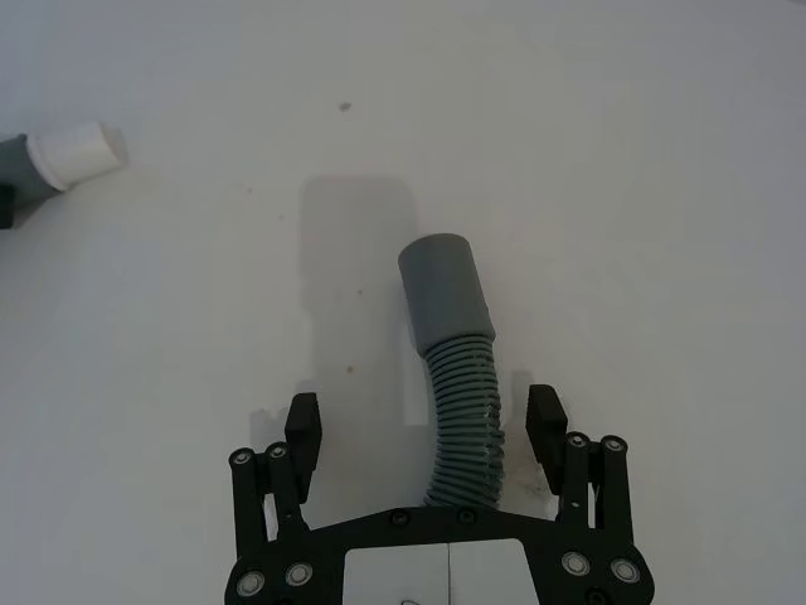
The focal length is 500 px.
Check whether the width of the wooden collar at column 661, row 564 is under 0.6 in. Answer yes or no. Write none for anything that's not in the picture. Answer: none
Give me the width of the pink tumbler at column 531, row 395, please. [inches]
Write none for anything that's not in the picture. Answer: none
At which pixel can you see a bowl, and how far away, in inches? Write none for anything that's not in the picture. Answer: none
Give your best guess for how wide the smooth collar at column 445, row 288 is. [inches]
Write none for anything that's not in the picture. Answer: Roughly 1.1 in
